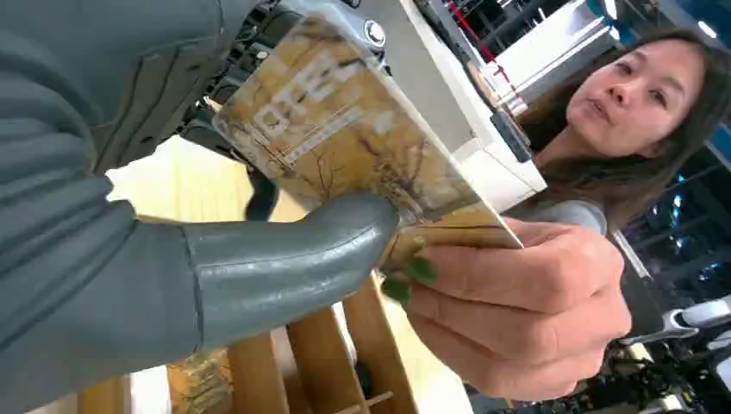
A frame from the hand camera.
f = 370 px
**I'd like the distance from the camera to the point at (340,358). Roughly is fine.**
11 inches

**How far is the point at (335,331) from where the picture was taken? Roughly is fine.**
12 inches

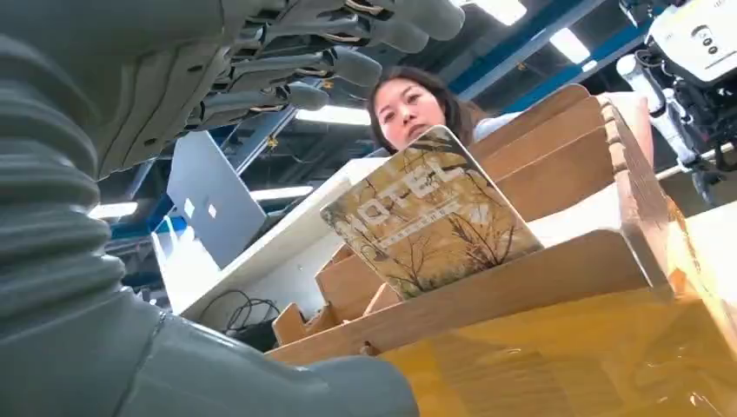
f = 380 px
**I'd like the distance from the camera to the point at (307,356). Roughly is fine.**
7 inches

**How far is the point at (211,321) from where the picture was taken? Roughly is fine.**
40 inches

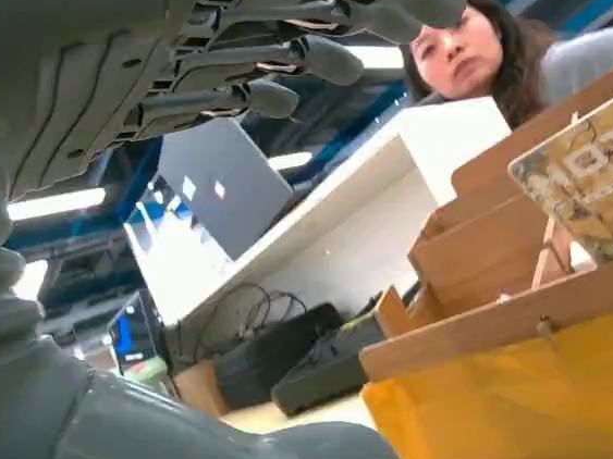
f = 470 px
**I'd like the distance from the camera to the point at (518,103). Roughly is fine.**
27 inches

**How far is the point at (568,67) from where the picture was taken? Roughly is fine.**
23 inches

